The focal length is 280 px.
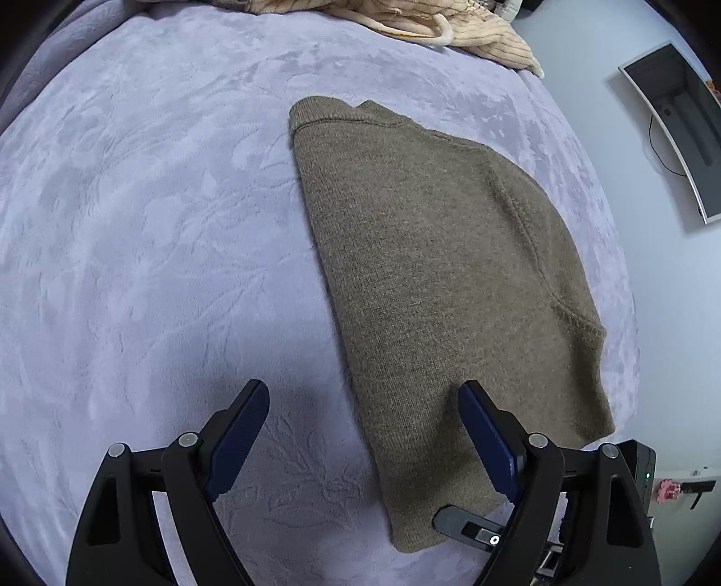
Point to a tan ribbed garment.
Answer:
(473,35)

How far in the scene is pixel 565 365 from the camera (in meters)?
0.178

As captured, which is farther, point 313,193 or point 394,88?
point 394,88

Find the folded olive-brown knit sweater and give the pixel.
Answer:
(431, 270)

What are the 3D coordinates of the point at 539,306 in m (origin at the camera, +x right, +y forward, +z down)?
(0.130, 0.174, 0.000)

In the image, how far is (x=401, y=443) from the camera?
0.408ft

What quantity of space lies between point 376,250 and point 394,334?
0.043 meters

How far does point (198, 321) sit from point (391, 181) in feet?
0.434

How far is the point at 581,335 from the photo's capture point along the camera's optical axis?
0.175 m

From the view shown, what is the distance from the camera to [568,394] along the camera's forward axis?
17.7cm

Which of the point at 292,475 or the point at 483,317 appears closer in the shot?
the point at 292,475

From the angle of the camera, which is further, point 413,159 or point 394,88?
point 394,88

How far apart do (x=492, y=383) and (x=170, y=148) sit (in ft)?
0.818

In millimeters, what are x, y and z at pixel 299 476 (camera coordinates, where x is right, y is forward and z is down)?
(-33, 125, 89)

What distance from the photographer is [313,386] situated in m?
0.138

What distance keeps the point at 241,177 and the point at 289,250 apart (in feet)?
0.187

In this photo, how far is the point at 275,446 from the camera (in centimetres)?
12.4

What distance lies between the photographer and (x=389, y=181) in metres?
0.151

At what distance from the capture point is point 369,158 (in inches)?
5.89
